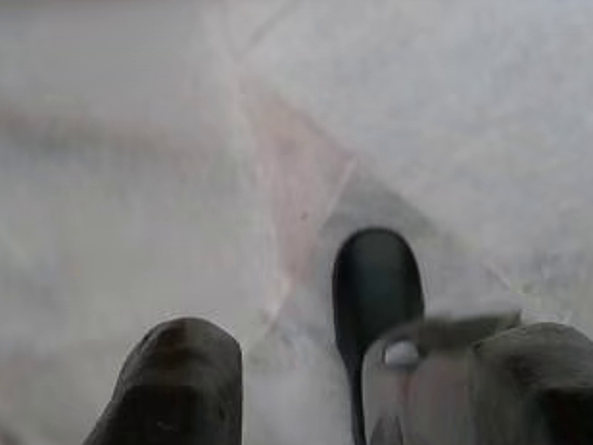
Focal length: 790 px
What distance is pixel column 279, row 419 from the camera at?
The estimated depth of pixel column 279, row 419 from the camera is 0.635 meters.
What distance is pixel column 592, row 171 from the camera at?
The estimated depth of pixel column 592, row 171 from the camera is 0.624 meters.
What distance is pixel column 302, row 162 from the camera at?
The estimated depth of pixel column 302, row 162 from the camera is 0.634 meters.
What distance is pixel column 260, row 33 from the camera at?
The estimated depth of pixel column 260, row 33 from the camera is 0.637 meters.
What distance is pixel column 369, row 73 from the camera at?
The estimated depth of pixel column 369, row 73 from the camera is 0.633 meters.
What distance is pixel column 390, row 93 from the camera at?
The estimated depth of pixel column 390, row 93 from the camera is 0.632 meters.
